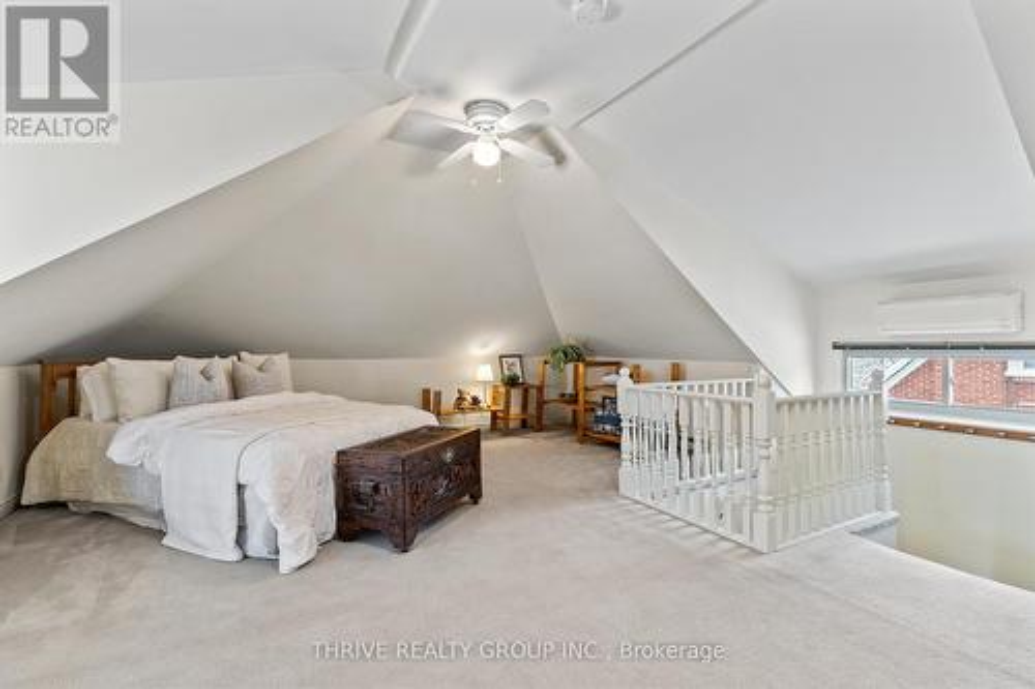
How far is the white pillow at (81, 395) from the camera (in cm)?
343.0
